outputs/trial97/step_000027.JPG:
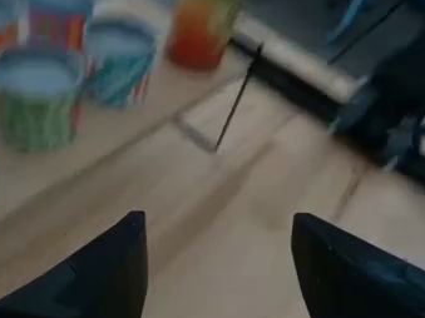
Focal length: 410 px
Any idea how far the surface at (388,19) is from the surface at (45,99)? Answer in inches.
157.4

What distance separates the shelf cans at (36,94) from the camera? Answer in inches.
10.5

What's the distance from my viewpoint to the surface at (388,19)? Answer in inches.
145.6

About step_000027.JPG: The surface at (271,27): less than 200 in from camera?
yes

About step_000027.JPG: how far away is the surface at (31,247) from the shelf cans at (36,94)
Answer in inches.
8.1

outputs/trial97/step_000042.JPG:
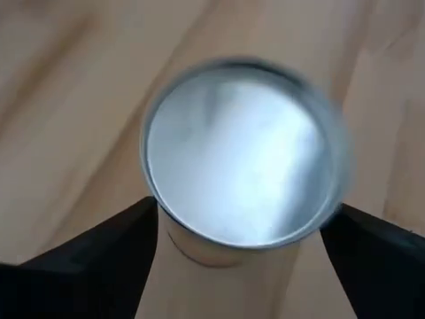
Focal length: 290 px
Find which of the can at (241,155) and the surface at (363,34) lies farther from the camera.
surface at (363,34)

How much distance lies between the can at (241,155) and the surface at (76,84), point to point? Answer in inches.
6.7

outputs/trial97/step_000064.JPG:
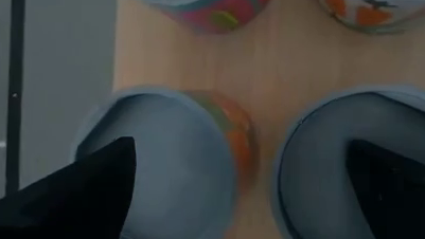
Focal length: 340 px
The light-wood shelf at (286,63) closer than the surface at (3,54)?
yes

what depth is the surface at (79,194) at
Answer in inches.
2.8

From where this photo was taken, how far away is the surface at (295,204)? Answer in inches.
4.2

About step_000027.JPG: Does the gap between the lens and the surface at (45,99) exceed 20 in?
no

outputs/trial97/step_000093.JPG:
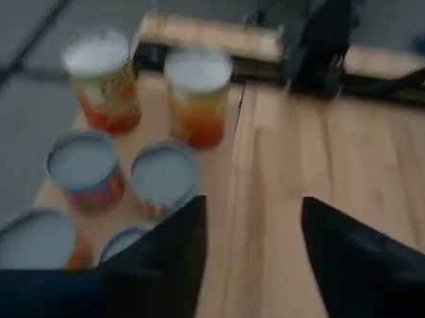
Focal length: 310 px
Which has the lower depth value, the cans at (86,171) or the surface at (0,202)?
cans at (86,171)

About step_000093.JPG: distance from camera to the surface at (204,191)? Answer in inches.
13.5

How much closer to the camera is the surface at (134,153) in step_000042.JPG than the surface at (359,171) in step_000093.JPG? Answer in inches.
14.1

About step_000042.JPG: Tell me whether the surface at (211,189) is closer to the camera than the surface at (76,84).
yes

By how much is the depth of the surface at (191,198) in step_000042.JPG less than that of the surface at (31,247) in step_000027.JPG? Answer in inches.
12.5

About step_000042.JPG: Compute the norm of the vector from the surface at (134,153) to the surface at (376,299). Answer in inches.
6.3

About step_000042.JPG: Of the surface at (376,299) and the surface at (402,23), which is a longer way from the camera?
surface at (402,23)

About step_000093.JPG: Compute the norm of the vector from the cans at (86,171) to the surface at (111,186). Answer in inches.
1.0

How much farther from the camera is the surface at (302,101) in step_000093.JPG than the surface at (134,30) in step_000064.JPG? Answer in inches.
18.7

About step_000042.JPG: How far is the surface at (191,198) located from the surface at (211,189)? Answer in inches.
0.3

